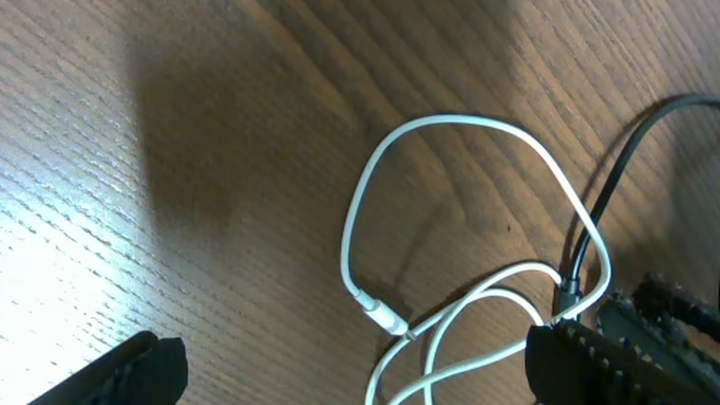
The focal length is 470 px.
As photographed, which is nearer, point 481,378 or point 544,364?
point 544,364

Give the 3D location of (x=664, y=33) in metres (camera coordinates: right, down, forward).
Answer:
(0.144, -0.080, 0.218)

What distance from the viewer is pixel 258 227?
164 mm

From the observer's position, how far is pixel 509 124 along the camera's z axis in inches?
7.67

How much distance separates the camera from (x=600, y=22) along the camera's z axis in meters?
0.202

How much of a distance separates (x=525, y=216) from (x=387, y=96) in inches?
3.35

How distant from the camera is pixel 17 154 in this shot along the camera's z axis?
0.133m

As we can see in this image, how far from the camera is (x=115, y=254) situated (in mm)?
148

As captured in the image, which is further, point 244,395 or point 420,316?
point 420,316

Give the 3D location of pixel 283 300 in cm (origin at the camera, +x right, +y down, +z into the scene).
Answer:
(-2.8, 3.6, 17.3)

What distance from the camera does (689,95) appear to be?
23.1cm

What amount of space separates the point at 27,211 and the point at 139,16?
0.068m

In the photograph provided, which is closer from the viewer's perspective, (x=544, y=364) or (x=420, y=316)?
(x=544, y=364)

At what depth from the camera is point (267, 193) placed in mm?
163

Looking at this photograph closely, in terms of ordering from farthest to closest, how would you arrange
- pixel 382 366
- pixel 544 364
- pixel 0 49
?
pixel 382 366 → pixel 0 49 → pixel 544 364

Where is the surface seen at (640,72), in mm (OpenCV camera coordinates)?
(131, -61, 216)

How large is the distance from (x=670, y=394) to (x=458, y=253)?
136 millimetres

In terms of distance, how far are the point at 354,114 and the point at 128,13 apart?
0.260 feet

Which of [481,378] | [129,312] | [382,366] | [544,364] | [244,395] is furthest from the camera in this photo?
[481,378]

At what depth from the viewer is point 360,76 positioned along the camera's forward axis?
0.167 m

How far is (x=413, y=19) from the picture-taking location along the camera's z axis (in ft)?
0.557

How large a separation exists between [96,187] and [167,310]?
47 millimetres

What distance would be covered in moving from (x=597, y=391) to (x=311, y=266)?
11.5cm
